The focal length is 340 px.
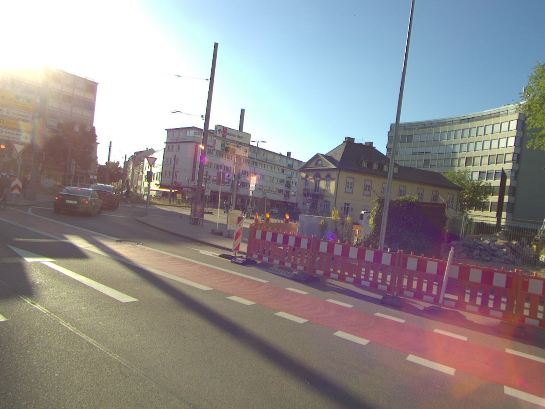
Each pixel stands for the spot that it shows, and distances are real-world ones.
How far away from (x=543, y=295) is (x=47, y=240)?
11.5 metres

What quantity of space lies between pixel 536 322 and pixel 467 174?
6978 centimetres

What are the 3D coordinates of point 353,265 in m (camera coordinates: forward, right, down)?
(11.37, 2.76, 2.00)

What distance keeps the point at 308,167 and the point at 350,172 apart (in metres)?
8.77

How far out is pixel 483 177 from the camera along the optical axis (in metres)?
73.7

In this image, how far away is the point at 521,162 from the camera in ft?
219

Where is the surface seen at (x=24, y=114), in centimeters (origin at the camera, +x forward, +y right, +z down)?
(2090, -1520, -532)

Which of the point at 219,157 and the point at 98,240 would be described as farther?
the point at 219,157

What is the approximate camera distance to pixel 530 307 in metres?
8.08

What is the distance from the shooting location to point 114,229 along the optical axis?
14.1 metres

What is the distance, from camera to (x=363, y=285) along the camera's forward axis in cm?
780

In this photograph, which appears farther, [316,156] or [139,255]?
[316,156]

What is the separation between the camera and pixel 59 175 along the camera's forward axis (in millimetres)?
58400

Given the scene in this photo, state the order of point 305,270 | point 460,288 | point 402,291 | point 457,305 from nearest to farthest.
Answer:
1. point 457,305
2. point 402,291
3. point 305,270
4. point 460,288

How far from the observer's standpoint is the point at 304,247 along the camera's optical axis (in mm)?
8818

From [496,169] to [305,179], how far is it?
41.4 m

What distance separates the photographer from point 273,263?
369 inches

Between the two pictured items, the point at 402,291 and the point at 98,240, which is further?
the point at 98,240

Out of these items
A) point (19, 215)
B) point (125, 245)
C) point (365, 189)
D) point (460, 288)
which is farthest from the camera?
point (365, 189)

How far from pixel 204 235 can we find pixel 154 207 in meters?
24.0

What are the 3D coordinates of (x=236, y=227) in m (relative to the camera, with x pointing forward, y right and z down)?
(10.03, -1.07, 0.66)

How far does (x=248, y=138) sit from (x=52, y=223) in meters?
8.60

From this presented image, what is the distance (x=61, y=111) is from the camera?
59251 millimetres
